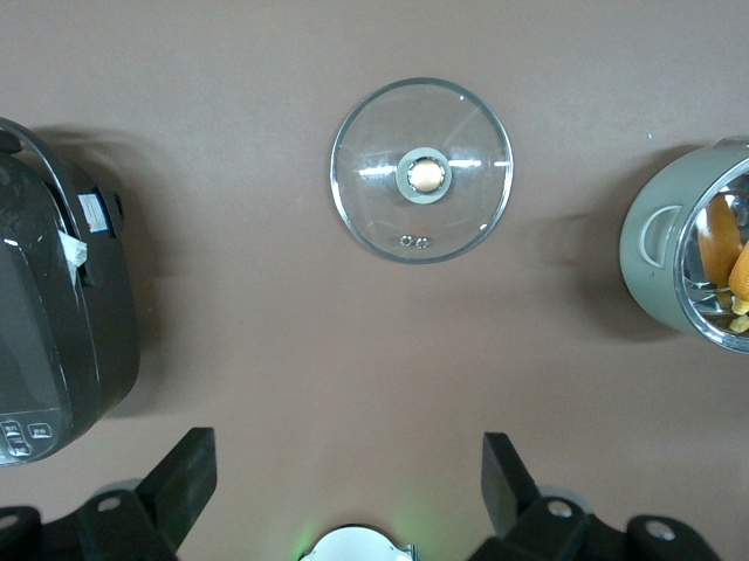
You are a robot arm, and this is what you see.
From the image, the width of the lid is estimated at 24.2 cm.
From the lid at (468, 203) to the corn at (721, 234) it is 29.8 cm.
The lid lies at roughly 61.5 cm from the camera.
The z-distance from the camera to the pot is 52.0 cm.
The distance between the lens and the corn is 52.7 cm.
